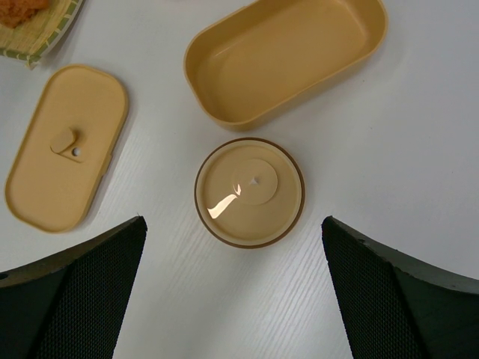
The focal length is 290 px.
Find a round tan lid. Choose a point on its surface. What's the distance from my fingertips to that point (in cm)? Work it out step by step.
Where the fingertips would meet: pixel (232, 221), depth: about 14.9 cm
Round tan lid: pixel (250, 183), depth: about 29.4 cm
Ahead = object depth - fingertip depth = 29.4 - 14.9 = 14.5 cm
Right of the fingertips: about 1.5 cm
Down from the fingertips: about -1.9 cm
Total distance = sqrt(ahead^2 + right^2 + down^2) = sqrt(14.5^2 + 1.5^2 + (-1.9)^2) = 14.7 cm
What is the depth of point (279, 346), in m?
0.29
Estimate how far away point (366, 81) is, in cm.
29.9
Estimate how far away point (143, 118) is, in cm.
32.3
